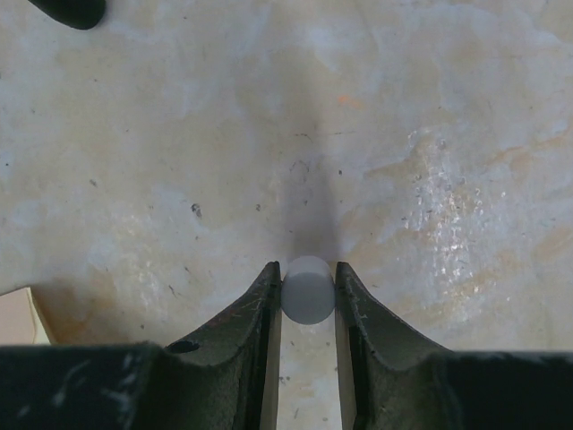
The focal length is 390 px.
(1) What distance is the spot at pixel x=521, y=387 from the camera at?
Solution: The spot at pixel x=521, y=387 sits about 3.0 cm away.
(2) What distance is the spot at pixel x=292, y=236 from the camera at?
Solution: The spot at pixel x=292, y=236 sits about 15.9 cm away.
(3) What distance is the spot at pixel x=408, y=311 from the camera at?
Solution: The spot at pixel x=408, y=311 sits about 15.8 cm away.
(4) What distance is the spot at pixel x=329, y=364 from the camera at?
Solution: The spot at pixel x=329, y=364 sits about 16.7 cm away.
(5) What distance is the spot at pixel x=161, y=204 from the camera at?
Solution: The spot at pixel x=161, y=204 sits about 16.4 cm away.
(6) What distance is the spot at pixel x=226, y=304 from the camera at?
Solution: The spot at pixel x=226, y=304 sits about 16.8 cm away.
